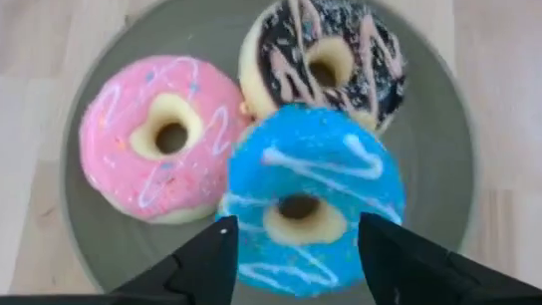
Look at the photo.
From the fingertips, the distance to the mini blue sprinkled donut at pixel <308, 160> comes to 2.2 cm.
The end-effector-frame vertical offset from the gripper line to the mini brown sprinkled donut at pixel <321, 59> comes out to 5.1 cm up.
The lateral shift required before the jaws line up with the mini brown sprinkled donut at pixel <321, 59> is 1.6 cm right.
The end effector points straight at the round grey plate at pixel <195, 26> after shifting 5.0 cm left and 6.7 cm up.
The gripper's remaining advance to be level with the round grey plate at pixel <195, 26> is 10.1 cm.
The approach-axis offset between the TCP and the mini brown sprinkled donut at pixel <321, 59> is 6.2 cm.
